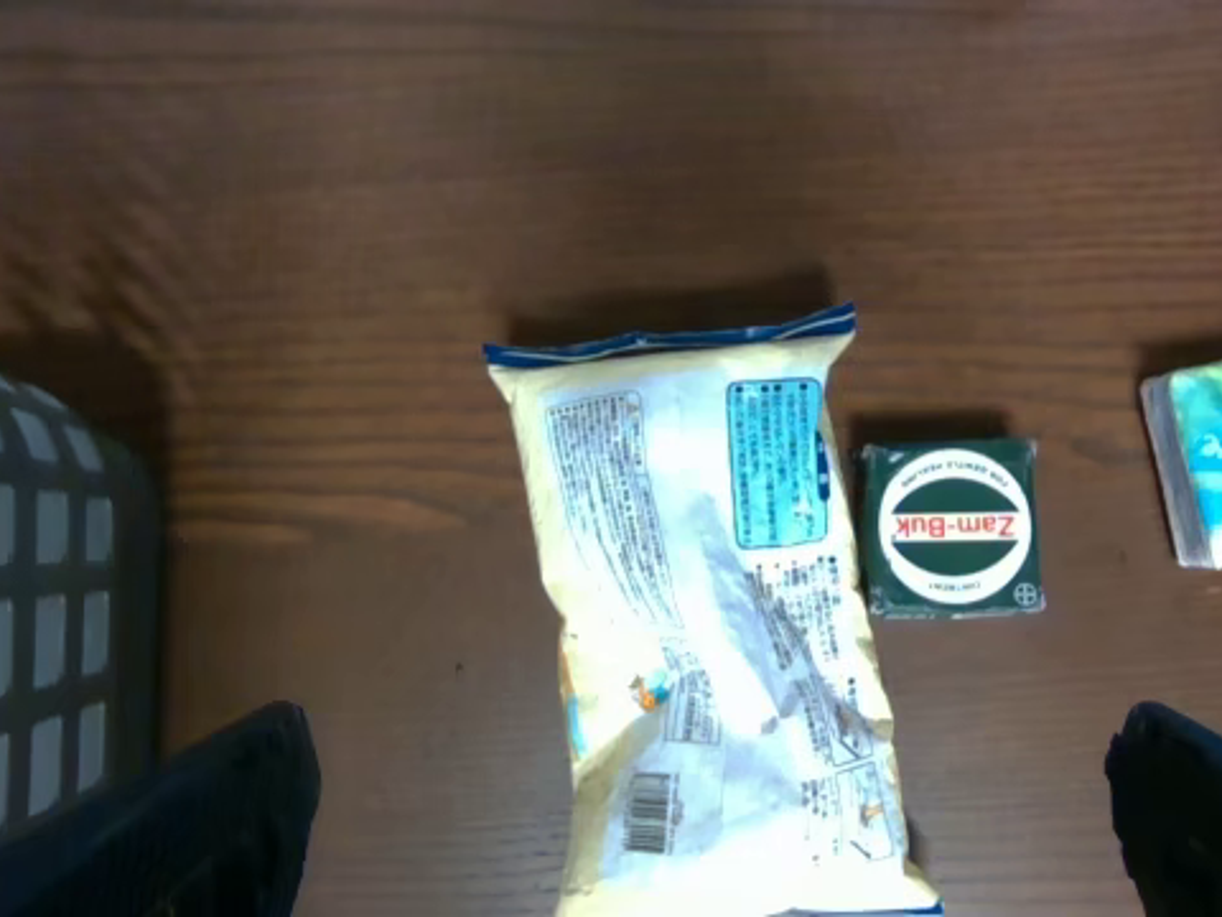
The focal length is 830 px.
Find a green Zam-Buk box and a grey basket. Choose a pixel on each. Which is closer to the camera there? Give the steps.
Green Zam-Buk box: at (950, 520), depth ≈ 29.8 cm
Grey basket: at (24, 531), depth ≈ 23.5 cm
Comparison: 23.5 < 29.8
Closer: grey basket
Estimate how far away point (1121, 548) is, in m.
0.320
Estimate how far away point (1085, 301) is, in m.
0.331
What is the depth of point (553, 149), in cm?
33.9
